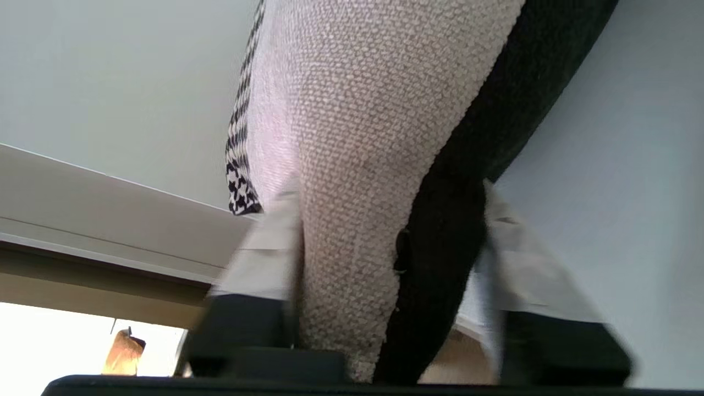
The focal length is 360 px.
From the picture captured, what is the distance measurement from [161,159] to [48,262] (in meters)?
0.292

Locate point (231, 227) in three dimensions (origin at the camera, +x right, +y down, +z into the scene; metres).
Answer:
(-0.197, 0.046, 0.561)

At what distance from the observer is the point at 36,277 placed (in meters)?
0.549

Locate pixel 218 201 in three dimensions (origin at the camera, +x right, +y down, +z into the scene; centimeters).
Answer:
(-20.9, 0.4, 53.8)

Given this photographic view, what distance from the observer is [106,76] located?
463mm

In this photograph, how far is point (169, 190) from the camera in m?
0.510

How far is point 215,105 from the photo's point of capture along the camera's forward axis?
0.522m

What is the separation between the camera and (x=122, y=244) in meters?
0.497

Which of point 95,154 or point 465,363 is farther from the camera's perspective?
point 465,363

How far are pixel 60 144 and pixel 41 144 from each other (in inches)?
0.78

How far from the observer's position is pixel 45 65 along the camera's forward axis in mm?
435

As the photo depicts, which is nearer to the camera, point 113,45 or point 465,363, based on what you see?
point 113,45

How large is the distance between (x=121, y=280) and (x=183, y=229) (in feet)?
0.667

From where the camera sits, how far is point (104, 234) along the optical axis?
0.487 metres

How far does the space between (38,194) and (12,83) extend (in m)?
0.138

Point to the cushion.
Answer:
(374,165)

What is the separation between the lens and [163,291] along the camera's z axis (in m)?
0.642
